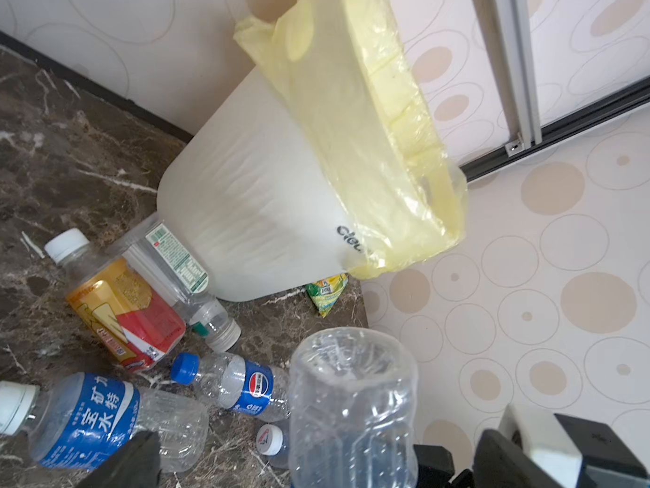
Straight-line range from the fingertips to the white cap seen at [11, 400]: 24.5 centimetres.
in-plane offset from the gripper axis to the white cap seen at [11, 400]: Left: 20.8 centimetres and down: 8.5 centimetres.
